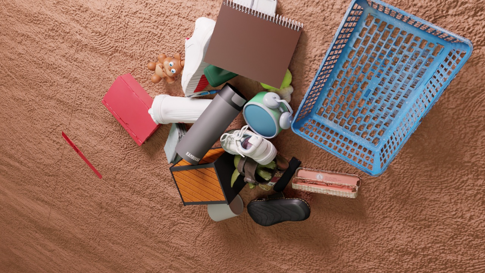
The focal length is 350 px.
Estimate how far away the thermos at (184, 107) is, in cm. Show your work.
Opposite edges: (149, 108), (203, 112)
Real span across the line of sight: about 16.8 cm
Apparent span = sqrt((203 - 149)^2 + (112 - 108)^2) = 54 px
Depth = focal length * real span / apparent span = 350 * 16.8 / 54 = 108.9 cm
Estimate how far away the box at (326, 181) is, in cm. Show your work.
Opposite edges: (292, 178), (359, 187)
Real span across the line of sight: about 19.0 cm
Apparent span = sqrt((359 - 292)^2 + (187 - 178)^2) = 68 px
Depth = focal length * real span / apparent span = 350 * 19.0 / 68 = 97.8 cm
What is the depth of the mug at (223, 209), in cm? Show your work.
Opposite edges: (208, 214), (243, 202)
Real span across the line of sight: about 12.6 cm
Apparent span = sqrt((243 - 208)^2 + (214 - 202)^2) = 37 px
Depth = focal length * real span / apparent span = 350 * 12.6 / 37 = 119.2 cm
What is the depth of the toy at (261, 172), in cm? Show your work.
Opposite edges: (247, 127), (247, 182)
Real span across the line of sight: about 16.1 cm
Apparent span = 182 - 127 = 55 px
Depth = focal length * real span / apparent span = 350 * 16.1 / 55 = 102.5 cm
